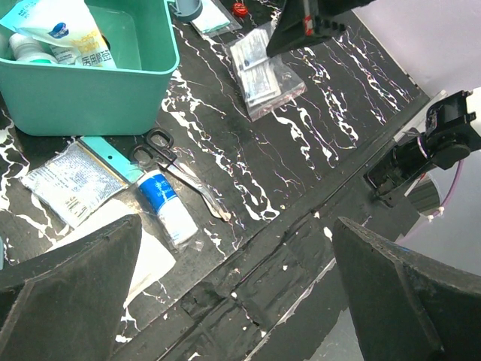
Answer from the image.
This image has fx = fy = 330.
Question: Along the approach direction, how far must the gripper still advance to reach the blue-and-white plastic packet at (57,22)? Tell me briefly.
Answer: Close to 9.5 inches.

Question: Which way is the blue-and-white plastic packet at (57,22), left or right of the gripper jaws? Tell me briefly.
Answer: Left for the blue-and-white plastic packet at (57,22).

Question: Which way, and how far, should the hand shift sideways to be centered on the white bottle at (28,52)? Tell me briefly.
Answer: About 8.5 inches left.

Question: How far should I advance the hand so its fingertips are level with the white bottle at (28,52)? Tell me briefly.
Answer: 9.2 inches or so.

